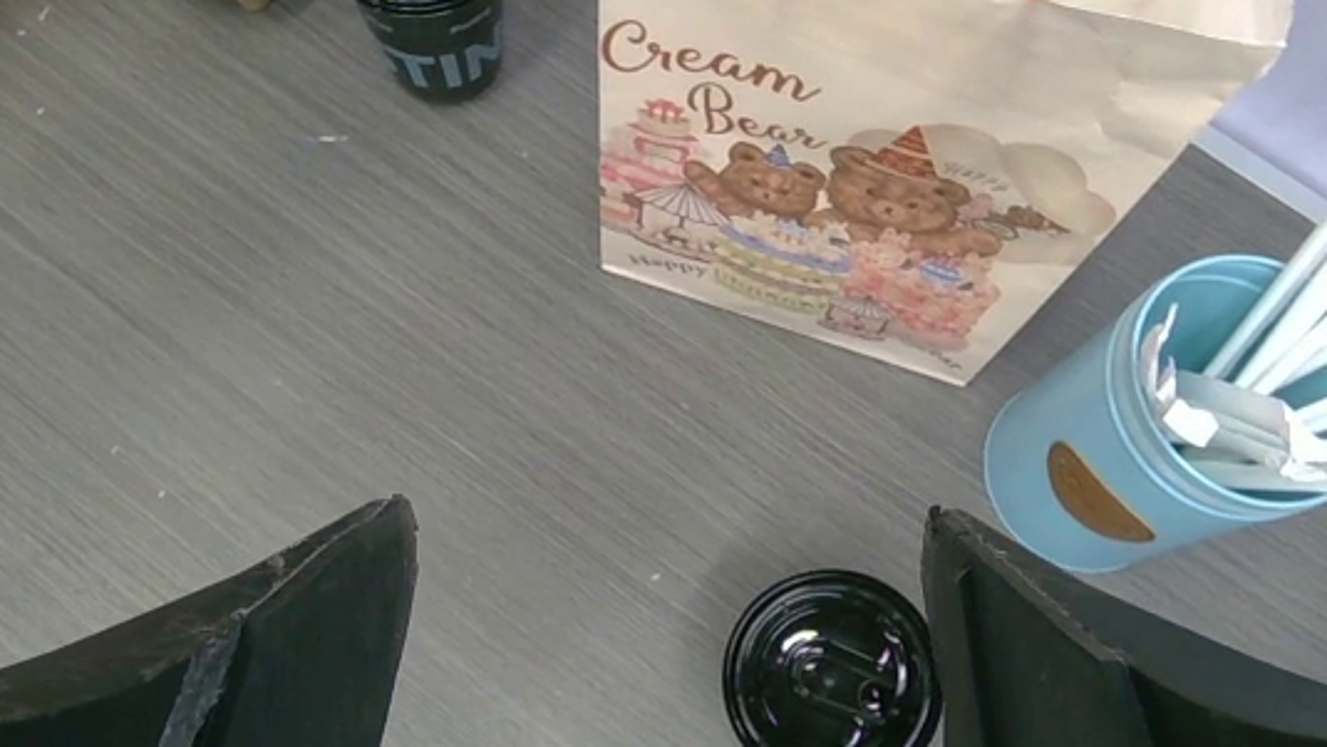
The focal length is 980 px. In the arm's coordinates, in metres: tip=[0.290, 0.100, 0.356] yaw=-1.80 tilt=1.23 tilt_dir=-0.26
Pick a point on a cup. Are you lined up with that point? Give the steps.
Cup: at (1085, 475)
Spot straight below the gripper: (619, 693)
Offset right in the picture: about 0.196 m
Offset up in the picture: about 0.086 m
Picture right, in the arm's axes = (cos(yaw), sin(yaw)) = (cos(-1.80), sin(-1.80)) = (-0.227, -0.974)
Picture up, in the arm's axes = (-sin(yaw), cos(yaw)) = (0.974, -0.227)
Move = offset right * picture right + offset up * picture up = 0.196 * (-0.227, -0.974) + 0.086 * (0.974, -0.227) = (0.039, -0.210) m
New position = tip + move = (0.290, 0.100) + (0.039, -0.210) = (0.329, -0.110) m
Length of the move = sqrt(0.039^2 + (-0.210)^2) = 0.214 m
Lined up (within 0.02 m)? 0.214 >= 0.02, so no
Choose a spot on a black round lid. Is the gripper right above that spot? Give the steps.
Black round lid: at (832, 686)
Spot straight below the gripper: (619, 693)
Offset right in the picture: about 0.087 m
Offset up in the picture: about 0.000 m
Picture right, in the arm's axes = (cos(yaw), sin(yaw)) = (cos(-1.80), sin(-1.80)) = (-0.227, -0.974)
Picture up, in the arm's axes = (-sin(yaw), cos(yaw)) = (0.974, -0.227)
Move = offset right * picture right + offset up * picture up = 0.087 * (-0.227, -0.974) + 0.000 * (0.974, -0.227) = (-0.020, -0.085) m
New position = tip + move = (0.290, 0.100) + (-0.020, -0.085) = (0.270, 0.015) m
Length of the move = sqrt((-0.020)^2 + (-0.085)^2) = 0.087 m
Lined up (within 0.02 m)? 0.087 >= 0.02, so no
